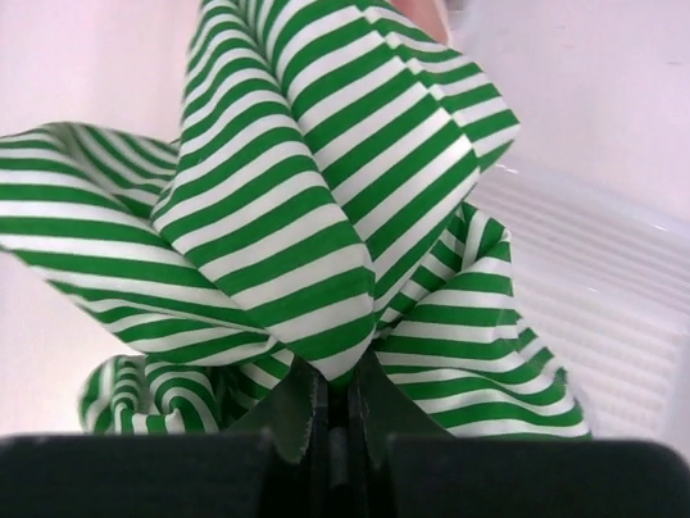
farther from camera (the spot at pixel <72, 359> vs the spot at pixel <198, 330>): The spot at pixel <72, 359>.
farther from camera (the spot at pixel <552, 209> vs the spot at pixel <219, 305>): The spot at pixel <552, 209>.
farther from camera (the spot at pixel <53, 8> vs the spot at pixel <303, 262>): The spot at pixel <53, 8>.
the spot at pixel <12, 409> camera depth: 396 millimeters.
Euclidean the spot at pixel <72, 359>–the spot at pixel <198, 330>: 342 millimeters.
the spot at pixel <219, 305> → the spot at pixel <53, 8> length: 482 millimeters.
